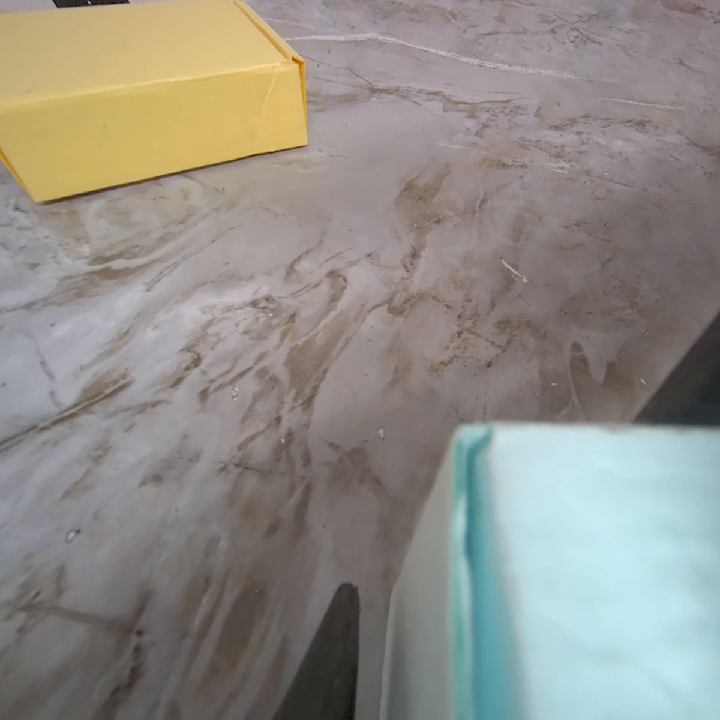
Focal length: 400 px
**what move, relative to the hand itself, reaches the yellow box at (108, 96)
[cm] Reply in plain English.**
Travel 13.2 cm to the left, 11.3 cm up and 16.7 cm forward.

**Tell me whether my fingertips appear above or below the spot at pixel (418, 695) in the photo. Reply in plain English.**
In the photo, the fingertips are above the spot at pixel (418, 695).

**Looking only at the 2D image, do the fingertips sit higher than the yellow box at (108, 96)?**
No.

